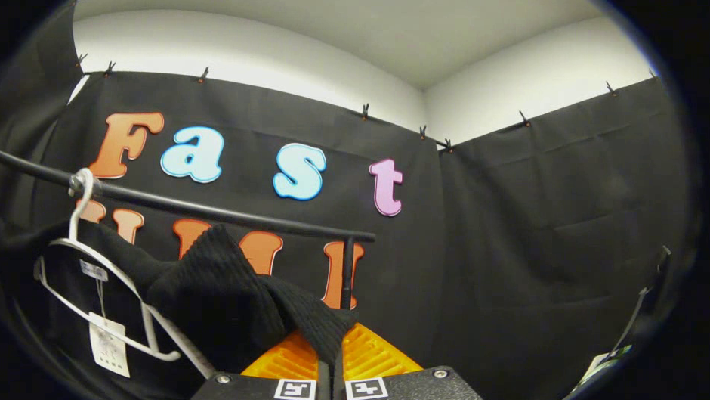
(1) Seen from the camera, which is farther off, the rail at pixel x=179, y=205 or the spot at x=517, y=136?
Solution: the spot at x=517, y=136
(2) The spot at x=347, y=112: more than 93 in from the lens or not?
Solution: no
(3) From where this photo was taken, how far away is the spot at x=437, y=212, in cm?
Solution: 122.8 cm
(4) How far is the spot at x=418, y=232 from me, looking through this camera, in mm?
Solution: 1134 mm
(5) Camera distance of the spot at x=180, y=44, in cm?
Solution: 105.3 cm
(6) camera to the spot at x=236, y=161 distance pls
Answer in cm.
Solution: 81.9 cm
